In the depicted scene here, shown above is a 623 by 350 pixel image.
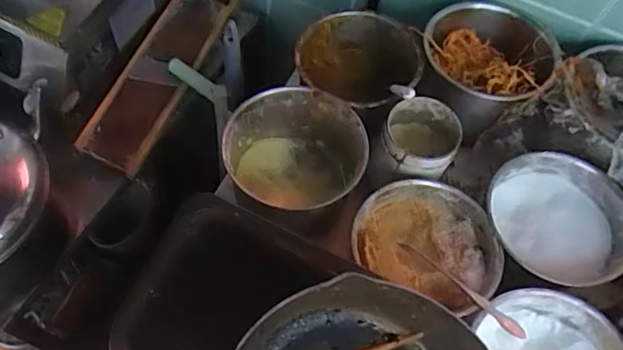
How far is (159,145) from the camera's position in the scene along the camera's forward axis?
2.676 feet

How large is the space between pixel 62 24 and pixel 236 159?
0.291 meters

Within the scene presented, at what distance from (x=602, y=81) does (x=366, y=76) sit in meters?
0.245

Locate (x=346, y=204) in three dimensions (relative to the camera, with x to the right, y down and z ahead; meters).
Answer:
(0.035, 0.032, 0.567)

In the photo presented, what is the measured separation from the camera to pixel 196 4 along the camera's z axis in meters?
0.847

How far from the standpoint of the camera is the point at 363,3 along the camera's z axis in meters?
0.728

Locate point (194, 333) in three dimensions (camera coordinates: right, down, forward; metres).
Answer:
(-0.104, 0.142, 0.454)

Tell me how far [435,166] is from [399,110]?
0.077 metres

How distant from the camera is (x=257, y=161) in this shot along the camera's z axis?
0.650 m

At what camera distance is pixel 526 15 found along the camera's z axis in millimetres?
659

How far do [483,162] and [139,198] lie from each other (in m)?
0.580

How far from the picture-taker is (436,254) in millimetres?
572

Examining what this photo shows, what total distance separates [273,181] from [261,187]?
0.017 meters

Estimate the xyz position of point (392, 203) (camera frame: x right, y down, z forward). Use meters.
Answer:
(0.085, 0.031, 0.586)

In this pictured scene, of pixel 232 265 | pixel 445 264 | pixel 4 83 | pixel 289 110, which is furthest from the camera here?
pixel 4 83

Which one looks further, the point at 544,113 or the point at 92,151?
the point at 92,151

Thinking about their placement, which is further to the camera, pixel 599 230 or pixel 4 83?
pixel 4 83

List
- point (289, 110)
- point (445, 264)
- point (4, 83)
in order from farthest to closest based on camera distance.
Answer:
point (4, 83)
point (289, 110)
point (445, 264)

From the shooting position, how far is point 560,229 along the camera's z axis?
588mm

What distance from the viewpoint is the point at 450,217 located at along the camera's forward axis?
0.585 metres

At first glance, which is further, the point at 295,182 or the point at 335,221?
the point at 295,182

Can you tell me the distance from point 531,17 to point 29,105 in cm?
61.0

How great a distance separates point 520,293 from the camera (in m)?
0.528
